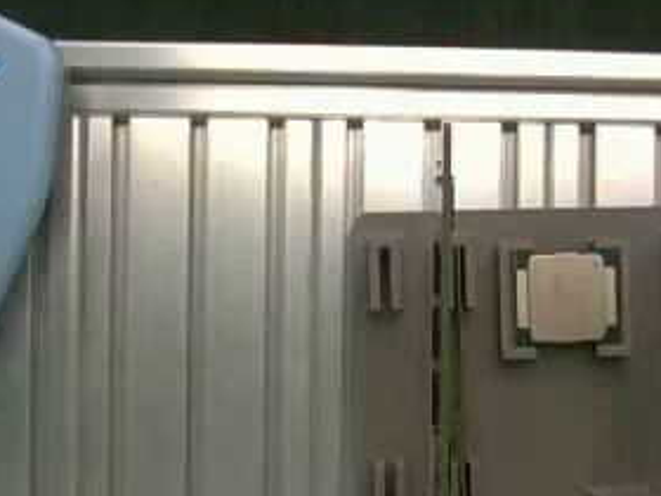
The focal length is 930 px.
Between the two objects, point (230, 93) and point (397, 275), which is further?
point (230, 93)

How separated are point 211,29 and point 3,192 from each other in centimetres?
93.7

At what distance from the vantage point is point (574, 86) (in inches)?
19.00

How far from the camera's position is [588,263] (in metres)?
0.448

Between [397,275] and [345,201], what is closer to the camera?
[397,275]

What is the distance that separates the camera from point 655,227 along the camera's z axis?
46.2 centimetres

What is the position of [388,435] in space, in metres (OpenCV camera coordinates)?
(0.029, 0.094, 0.458)

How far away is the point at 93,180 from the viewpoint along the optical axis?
48.4 centimetres

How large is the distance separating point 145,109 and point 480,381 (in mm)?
218

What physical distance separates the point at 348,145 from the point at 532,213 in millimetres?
100

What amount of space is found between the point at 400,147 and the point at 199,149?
0.103 metres

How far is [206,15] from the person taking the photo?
134.4 cm

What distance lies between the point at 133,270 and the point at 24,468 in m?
0.114

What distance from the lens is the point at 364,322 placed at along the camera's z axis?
18.35 inches

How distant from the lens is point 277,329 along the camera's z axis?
47.5 cm

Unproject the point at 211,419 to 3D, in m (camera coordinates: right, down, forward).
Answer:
(-0.060, 0.087, 0.472)

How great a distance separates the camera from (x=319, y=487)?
0.467m

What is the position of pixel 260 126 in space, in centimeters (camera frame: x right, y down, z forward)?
(-3.5, -6.1, 48.4)

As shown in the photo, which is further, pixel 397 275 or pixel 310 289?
pixel 310 289

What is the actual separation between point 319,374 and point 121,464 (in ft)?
0.361

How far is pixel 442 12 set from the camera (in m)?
1.337
